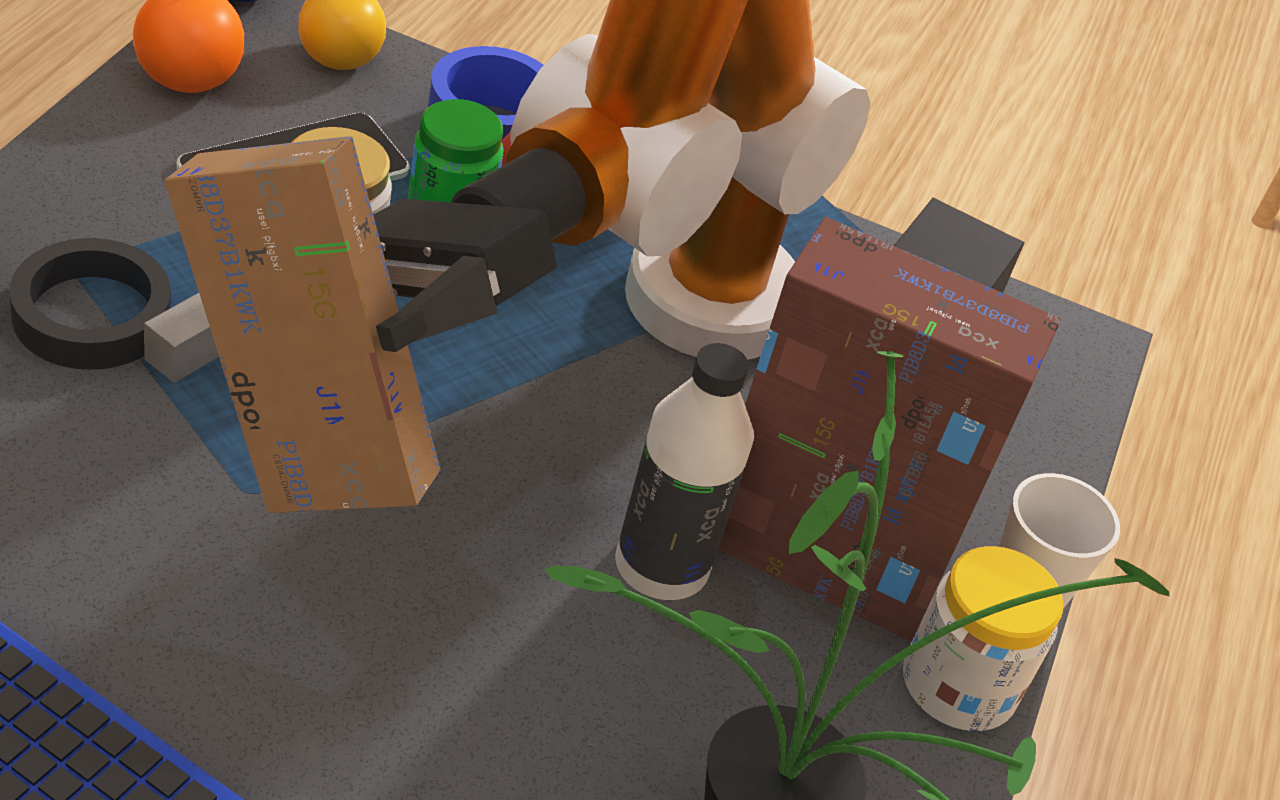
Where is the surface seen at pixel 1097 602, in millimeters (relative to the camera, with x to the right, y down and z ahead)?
(516, 228, 2087)

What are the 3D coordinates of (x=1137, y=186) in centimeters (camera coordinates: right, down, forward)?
(71.9, -30.9, 267.7)

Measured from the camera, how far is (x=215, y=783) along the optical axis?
0.980 meters

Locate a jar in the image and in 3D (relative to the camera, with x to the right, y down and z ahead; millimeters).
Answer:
(988,649), at (199, 143, 1058)

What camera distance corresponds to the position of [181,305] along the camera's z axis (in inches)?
47.14

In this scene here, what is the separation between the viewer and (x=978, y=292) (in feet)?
3.411

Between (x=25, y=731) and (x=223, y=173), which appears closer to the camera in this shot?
(x=223, y=173)

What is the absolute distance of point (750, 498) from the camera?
44.80 inches

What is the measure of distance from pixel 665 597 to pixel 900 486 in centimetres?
16.5

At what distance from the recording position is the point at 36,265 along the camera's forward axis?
1.212 m

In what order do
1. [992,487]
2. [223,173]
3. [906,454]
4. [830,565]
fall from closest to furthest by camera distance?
1. [830,565]
2. [223,173]
3. [906,454]
4. [992,487]

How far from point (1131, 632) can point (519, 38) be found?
121.3 cm

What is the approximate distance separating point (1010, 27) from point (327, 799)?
7.261 feet

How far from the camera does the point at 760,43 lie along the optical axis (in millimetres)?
1090

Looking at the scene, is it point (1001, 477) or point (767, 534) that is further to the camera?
point (1001, 477)

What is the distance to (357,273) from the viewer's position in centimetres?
89.8

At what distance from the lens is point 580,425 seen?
1235mm

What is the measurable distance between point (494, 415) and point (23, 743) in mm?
381
